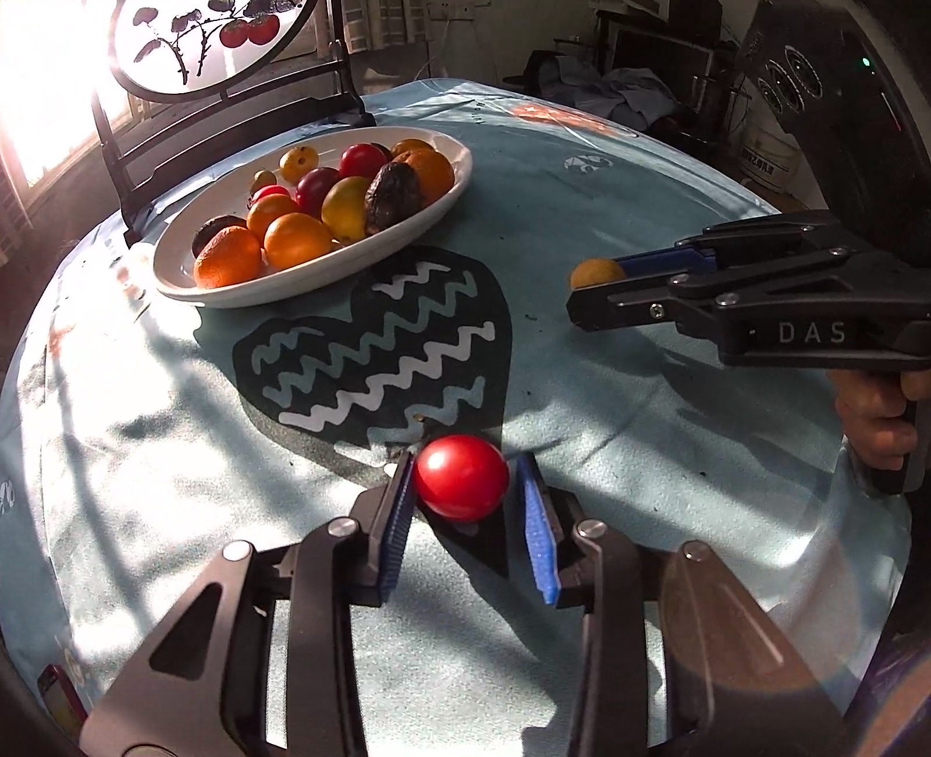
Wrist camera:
Treated as a south-up map, would the red tomato at (461, 477) lie to the south of the fruit at (597, 272)?
A: no B: yes
Answer: A
If the photo were flipped upside down, which of the fruit at (597, 272) or the red tomato at (461, 477) would end up nearer the bottom edge?
A: the fruit B: the red tomato
Answer: A
